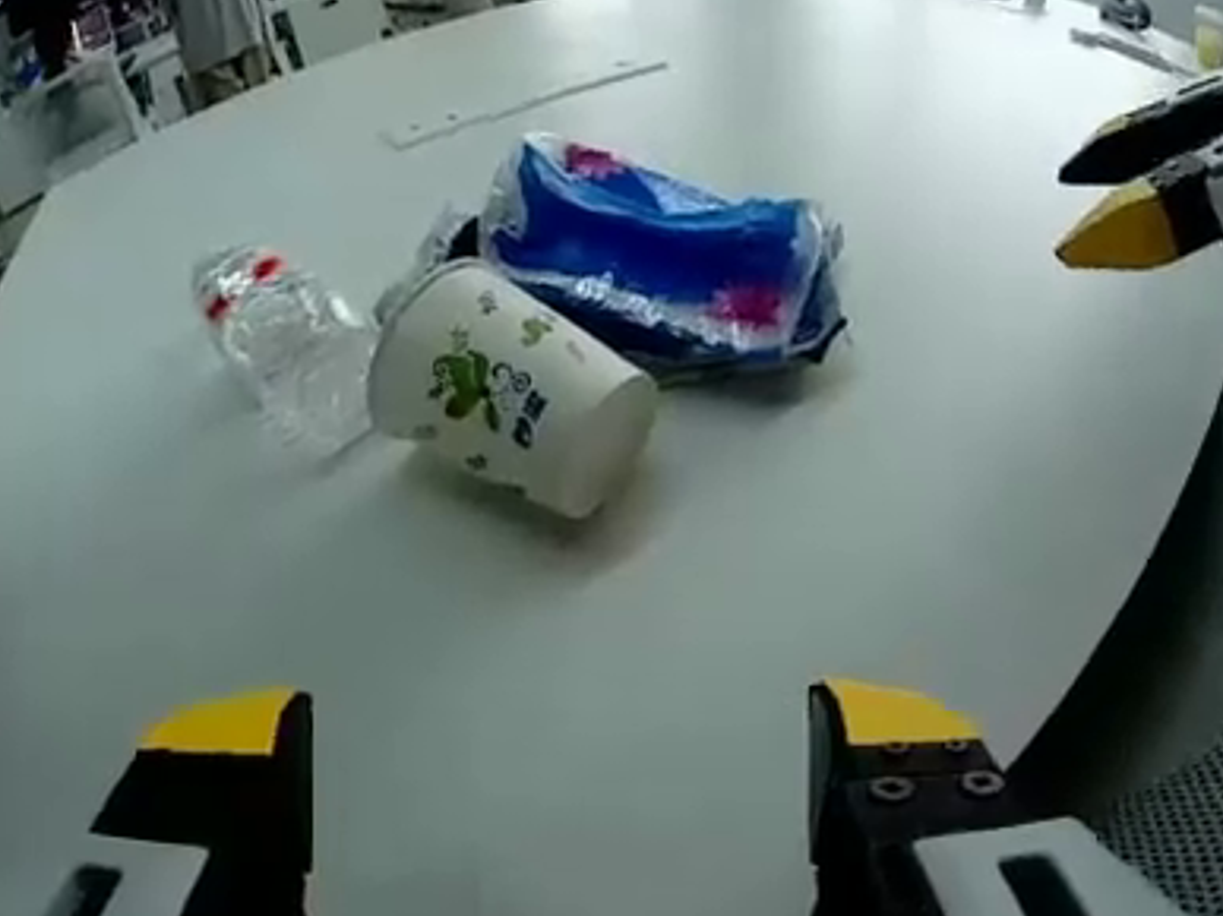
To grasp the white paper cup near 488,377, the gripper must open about 5.9 cm.
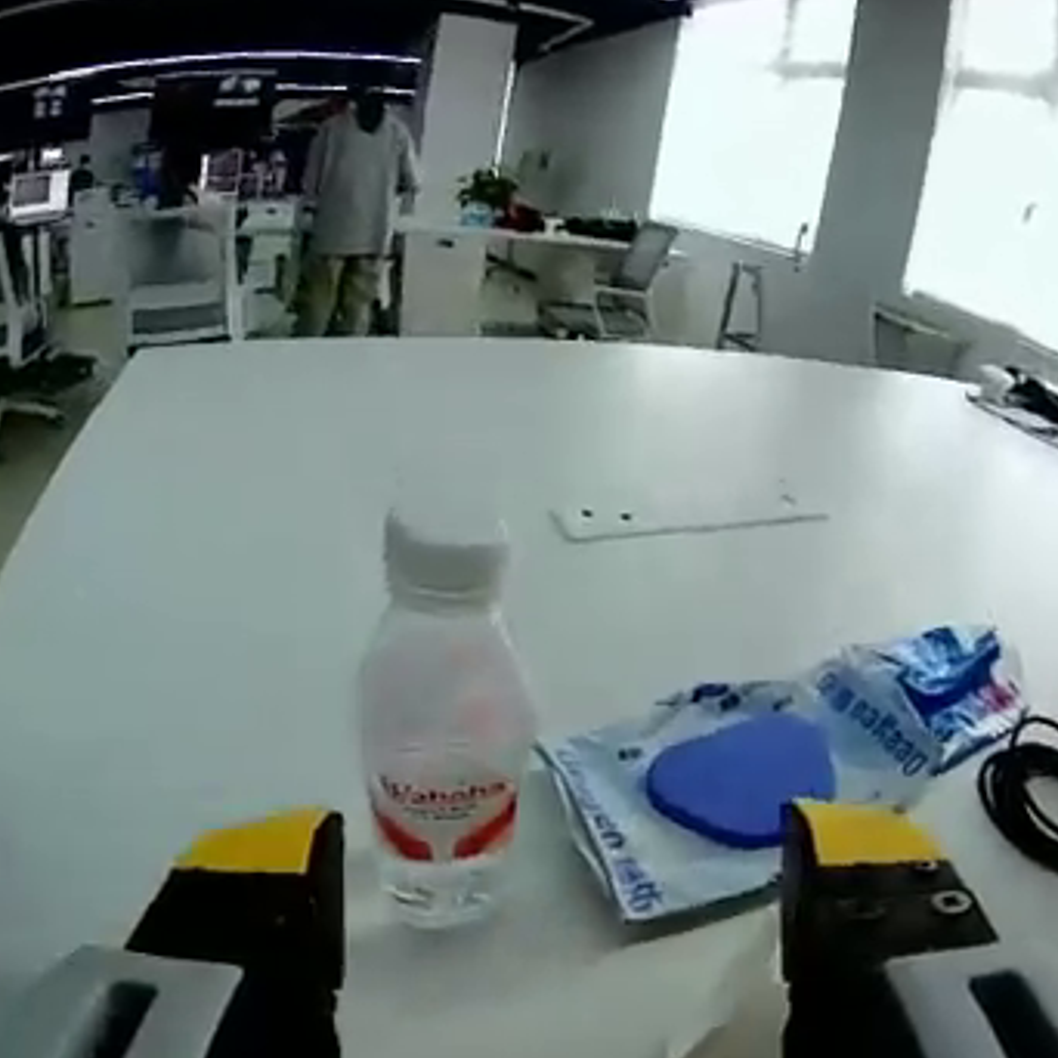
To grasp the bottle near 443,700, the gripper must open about 4.7 cm.
